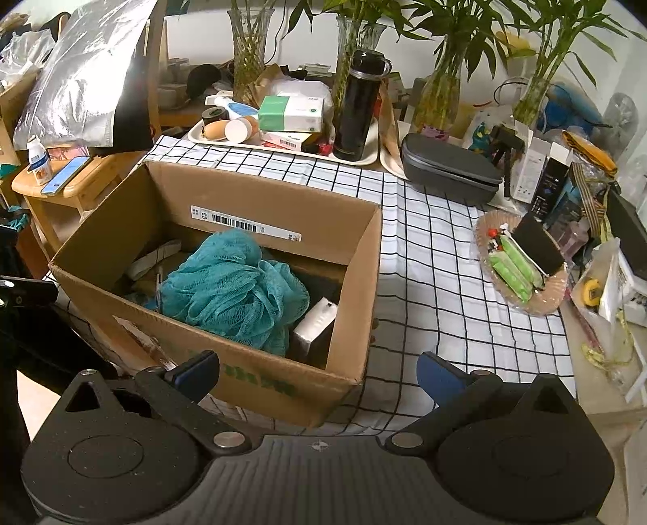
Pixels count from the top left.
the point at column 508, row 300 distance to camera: 421 mm
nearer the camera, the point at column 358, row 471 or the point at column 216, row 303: The point at column 358, row 471
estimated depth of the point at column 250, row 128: 562 mm
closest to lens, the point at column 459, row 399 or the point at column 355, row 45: The point at column 459, row 399
